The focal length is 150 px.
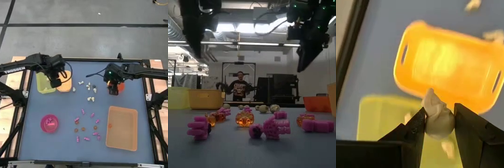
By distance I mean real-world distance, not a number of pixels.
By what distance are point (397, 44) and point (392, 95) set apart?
4.02 inches

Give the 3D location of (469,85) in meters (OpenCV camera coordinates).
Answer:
(0.087, 0.002, 0.264)

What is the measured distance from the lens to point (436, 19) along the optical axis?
0.898ft

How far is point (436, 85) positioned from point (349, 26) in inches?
8.27

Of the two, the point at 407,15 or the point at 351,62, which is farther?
the point at 351,62

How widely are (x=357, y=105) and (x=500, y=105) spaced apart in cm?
28.4

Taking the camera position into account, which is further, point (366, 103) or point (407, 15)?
point (407, 15)

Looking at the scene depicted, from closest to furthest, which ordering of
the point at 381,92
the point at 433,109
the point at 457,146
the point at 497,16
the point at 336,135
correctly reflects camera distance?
the point at 433,109 → the point at 497,16 → the point at 457,146 → the point at 381,92 → the point at 336,135

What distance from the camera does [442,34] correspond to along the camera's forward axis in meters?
0.24

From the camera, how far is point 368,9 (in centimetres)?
30.6

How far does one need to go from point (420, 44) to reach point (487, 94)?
0.14 metres

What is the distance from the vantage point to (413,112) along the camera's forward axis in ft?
0.97

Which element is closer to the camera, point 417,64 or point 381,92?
point 417,64

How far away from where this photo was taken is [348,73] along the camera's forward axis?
12.91 inches

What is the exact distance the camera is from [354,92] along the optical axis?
0.33m

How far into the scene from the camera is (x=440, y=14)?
0.890 feet

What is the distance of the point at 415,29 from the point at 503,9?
150 millimetres

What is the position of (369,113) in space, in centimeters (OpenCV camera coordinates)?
(-9.3, 5.5, 27.7)

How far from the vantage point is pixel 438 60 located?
0.900 ft

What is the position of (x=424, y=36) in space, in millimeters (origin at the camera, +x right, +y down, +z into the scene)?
(9, -83, 265)

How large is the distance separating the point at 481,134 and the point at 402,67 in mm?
204

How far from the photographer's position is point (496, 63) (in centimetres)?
24.1

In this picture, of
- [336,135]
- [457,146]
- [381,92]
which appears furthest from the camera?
[336,135]
